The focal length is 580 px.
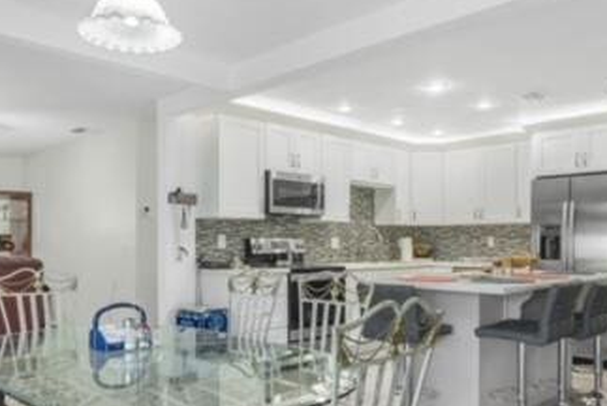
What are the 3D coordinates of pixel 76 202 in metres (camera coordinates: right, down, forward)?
(-2.71, 0.00, 6.90)

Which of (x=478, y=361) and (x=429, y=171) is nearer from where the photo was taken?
(x=478, y=361)

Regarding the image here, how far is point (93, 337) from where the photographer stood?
2.54 meters

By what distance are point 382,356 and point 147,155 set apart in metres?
4.42

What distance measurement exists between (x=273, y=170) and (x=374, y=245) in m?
2.20

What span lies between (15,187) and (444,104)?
5977 millimetres

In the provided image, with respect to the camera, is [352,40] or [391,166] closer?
[352,40]

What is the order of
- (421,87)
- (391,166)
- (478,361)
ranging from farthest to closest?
(391,166) > (421,87) > (478,361)

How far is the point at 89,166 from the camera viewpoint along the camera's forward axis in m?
6.67

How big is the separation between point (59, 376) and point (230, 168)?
3.34m

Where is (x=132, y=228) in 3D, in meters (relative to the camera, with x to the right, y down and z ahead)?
(-1.70, 0.26, 5.73)

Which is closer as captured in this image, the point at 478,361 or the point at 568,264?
the point at 478,361

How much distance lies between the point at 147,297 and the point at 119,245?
946 millimetres

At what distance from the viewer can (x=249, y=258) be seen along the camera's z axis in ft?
18.7

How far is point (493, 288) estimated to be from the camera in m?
3.07

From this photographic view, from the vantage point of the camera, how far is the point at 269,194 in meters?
5.55

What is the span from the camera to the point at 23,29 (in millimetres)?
3244

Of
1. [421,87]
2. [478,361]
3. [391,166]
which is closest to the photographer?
[478,361]

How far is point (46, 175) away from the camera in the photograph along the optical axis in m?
7.65

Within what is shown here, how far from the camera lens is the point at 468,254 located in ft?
23.7

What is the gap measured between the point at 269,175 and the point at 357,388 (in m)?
4.28

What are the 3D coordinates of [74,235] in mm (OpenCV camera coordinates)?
(-2736, 406, 6878)

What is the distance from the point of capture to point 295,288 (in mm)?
5334
